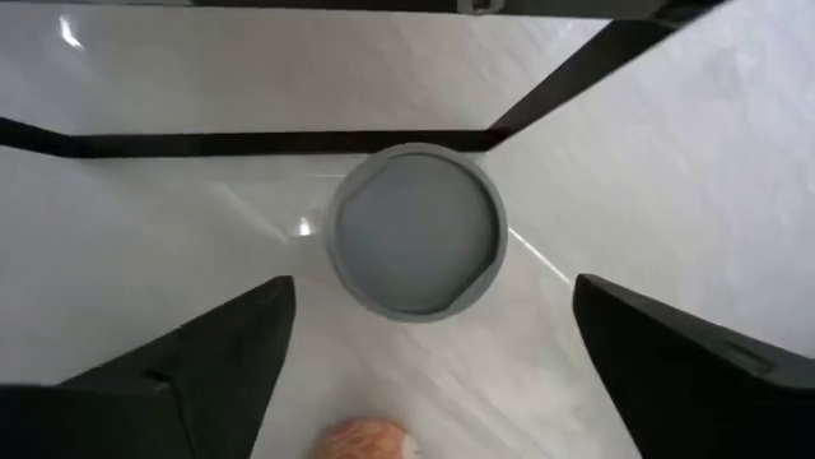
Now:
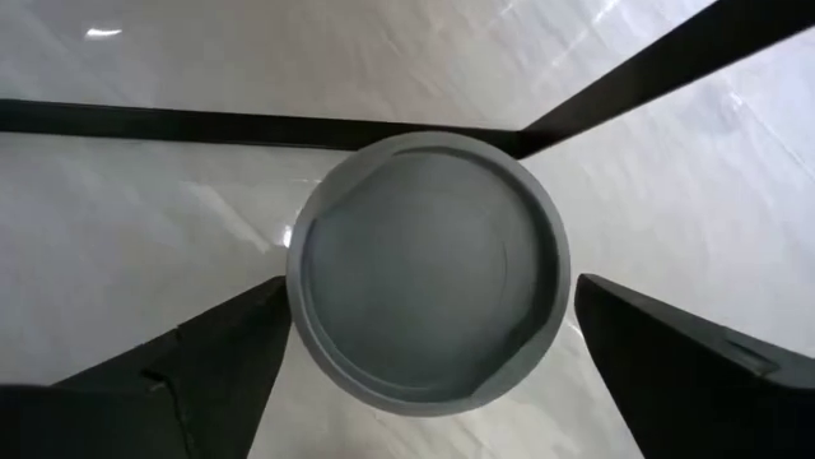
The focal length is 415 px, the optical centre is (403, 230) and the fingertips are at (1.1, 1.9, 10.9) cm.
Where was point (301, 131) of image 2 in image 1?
[309, 143]
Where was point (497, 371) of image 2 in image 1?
[460, 295]
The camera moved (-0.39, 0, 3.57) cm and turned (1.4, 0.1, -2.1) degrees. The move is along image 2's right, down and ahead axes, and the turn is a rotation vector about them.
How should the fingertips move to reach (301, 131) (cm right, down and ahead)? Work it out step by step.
In image 1: (309, 143)
Lens distortion: small
Without the rotation = (309, 143) rotated by (-1.4, -0.1, 2.1) degrees = (312, 150)
Parallax in y = 150 − 131 = 19 px
Pixels from centre = 150 − 230 = -80 px
Depth = (focal length × move down − pixels from centre × move ahead) / parallax = (415 × 0 − (-80) × 3.57) / 19 = (0 − (-285.6)) / 19 = 285.6 / 19 = 15.0 cm
Right of the camera = (x − centre x) × depth / focal length = (301 − 403) × 15.0 / 415 = -3.7 cm
Down from the camera = (y − centre y) × depth / focal length = (131 − 230) × 15.0 / 415 = -3.6 cm
Offset = (right, down, depth) − fingertips = (-3.7, -3.6, 15.0) − (1.1, 1.9, 10.9) = (-4.8, -5.5, 4.1) cm
If I closed now, would that point be between the fingertips? no
